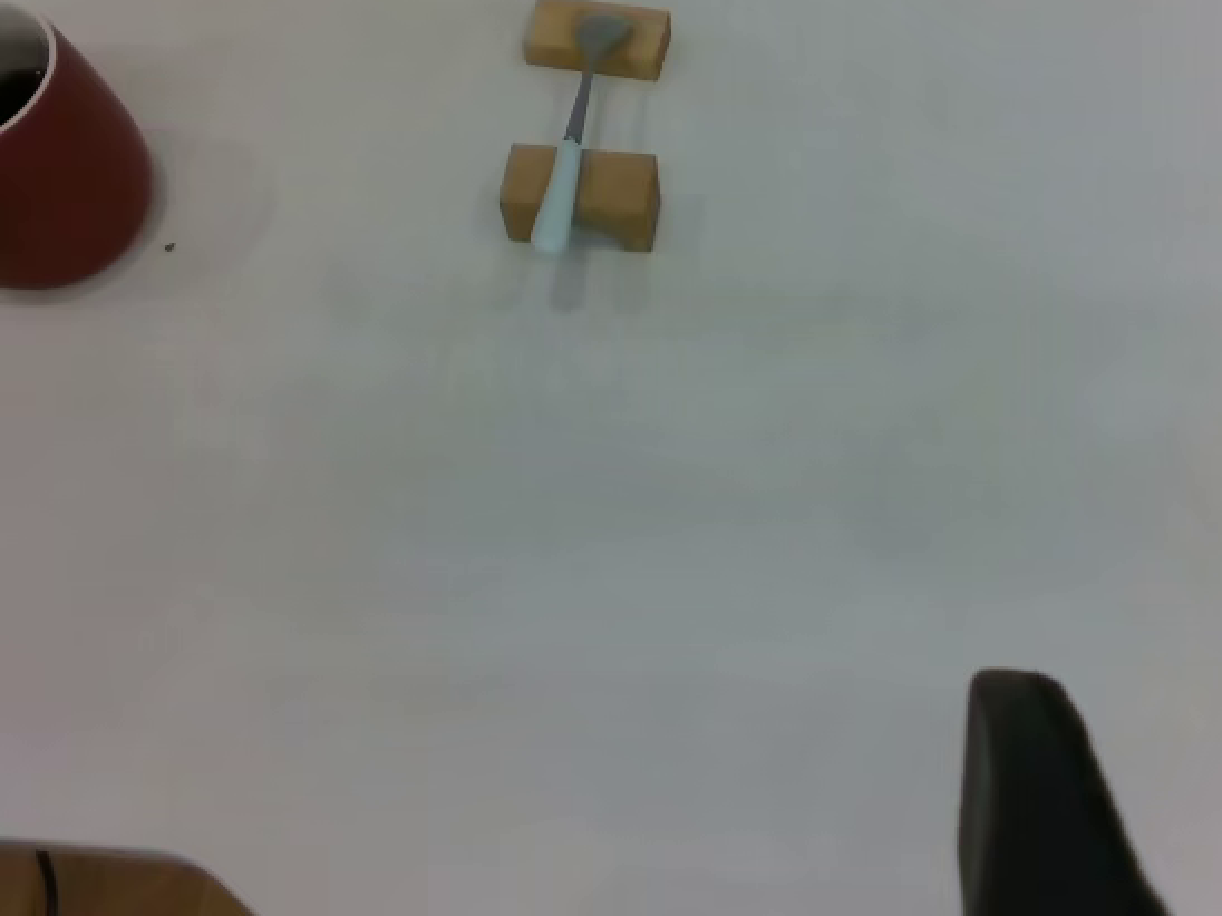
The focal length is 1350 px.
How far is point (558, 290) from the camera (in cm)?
55.2
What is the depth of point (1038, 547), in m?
0.495
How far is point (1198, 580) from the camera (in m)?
0.488
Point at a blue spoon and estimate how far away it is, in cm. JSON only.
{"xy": [563, 170], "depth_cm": 54.5}
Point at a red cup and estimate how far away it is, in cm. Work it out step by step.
Pixel: (56, 159)
Opposite edges: (76, 50), (76, 281)
Span in the image = 281 - 50 = 231 px
Real span: about 9.2 cm
Depth = focal length * real span / span in the image = 1350 * 9.2 / 231 = 53.8 cm
